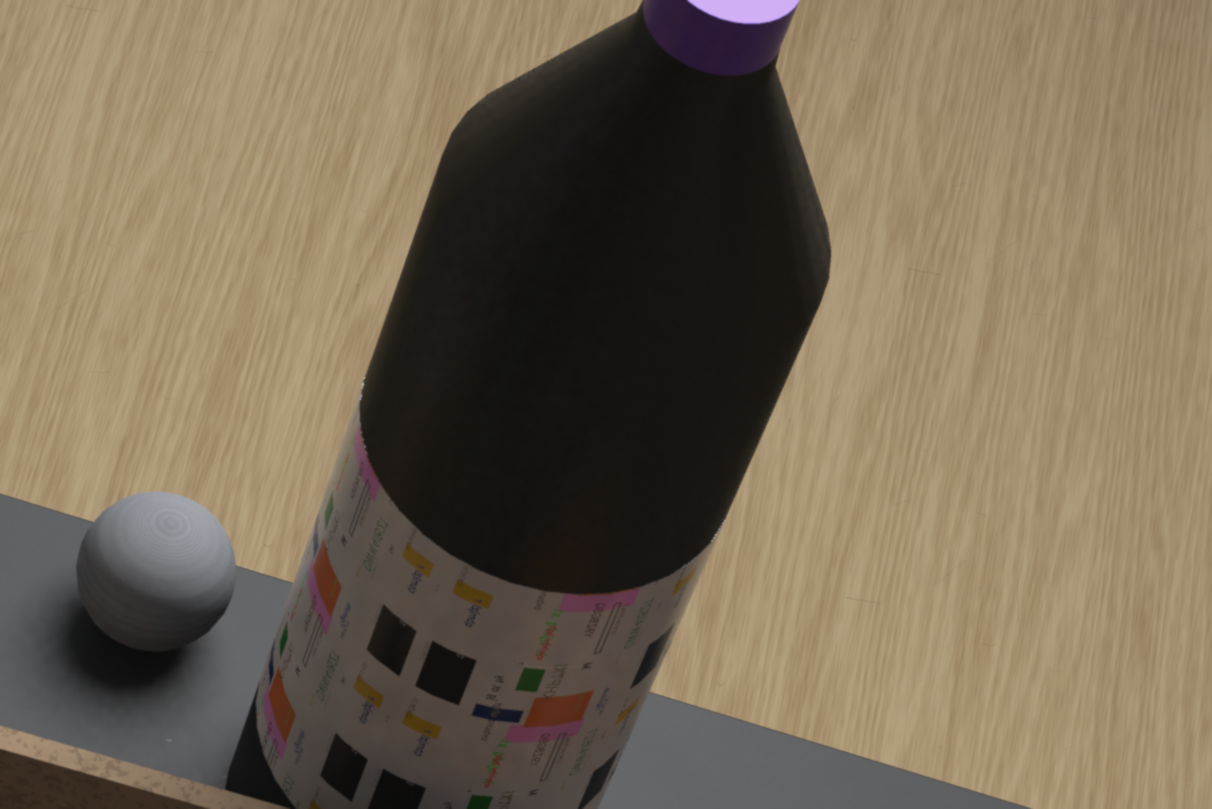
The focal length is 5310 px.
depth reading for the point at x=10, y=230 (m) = 2.35
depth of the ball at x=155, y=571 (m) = 1.30
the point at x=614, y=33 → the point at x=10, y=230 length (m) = 1.27
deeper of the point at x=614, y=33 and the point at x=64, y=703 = point at x=64, y=703
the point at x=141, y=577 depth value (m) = 1.30
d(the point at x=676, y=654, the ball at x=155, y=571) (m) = 1.00
